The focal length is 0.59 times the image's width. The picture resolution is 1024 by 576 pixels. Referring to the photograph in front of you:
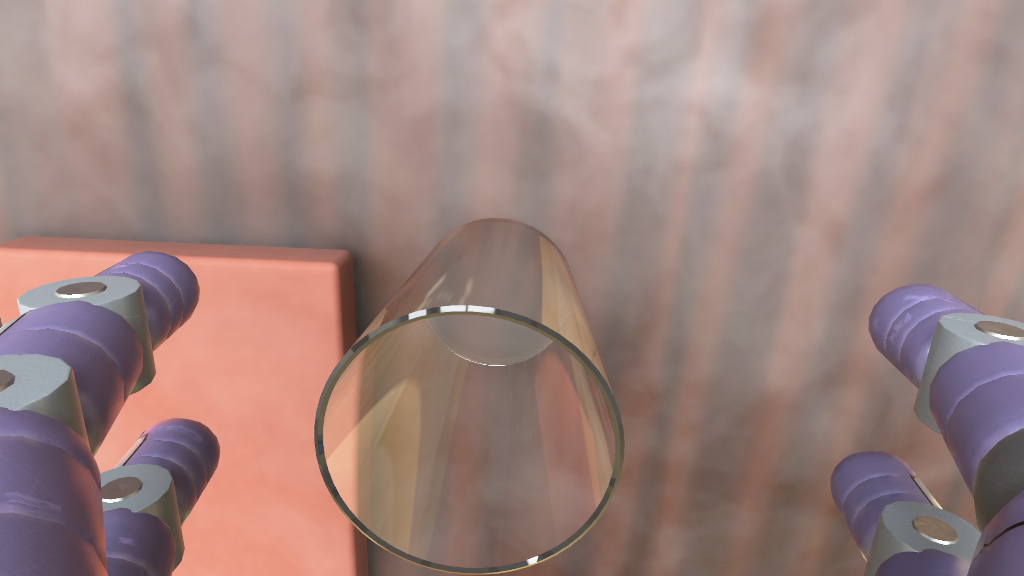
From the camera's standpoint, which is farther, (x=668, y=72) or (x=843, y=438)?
(x=843, y=438)

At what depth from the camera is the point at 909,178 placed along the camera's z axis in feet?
0.73

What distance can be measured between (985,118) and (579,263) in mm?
150

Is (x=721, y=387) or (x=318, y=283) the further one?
(x=721, y=387)

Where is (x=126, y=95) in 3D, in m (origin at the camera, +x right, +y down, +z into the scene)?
(-0.140, -0.070, 0.224)

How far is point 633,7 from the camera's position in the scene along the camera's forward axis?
209mm

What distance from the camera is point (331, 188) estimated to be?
0.23 meters

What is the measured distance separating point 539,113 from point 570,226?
0.141 feet

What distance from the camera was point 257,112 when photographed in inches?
8.83

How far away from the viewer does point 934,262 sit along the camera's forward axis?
233 millimetres

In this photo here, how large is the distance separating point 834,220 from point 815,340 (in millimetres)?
49

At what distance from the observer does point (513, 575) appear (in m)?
0.29

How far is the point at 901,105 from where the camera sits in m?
0.22

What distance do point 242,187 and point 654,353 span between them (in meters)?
0.17

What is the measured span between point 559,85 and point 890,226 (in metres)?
0.13

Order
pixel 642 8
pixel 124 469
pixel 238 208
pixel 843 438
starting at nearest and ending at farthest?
1. pixel 124 469
2. pixel 642 8
3. pixel 238 208
4. pixel 843 438

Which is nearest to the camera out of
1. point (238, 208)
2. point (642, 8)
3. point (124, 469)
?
point (124, 469)

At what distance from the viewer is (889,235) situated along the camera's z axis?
0.23m

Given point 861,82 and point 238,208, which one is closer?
point 861,82

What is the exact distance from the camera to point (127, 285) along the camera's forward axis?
0.12 metres

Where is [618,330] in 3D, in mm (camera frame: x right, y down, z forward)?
(43, 17, 247)

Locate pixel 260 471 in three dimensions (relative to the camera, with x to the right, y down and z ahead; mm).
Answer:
(-101, 74, 248)

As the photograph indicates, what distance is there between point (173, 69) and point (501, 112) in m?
0.12
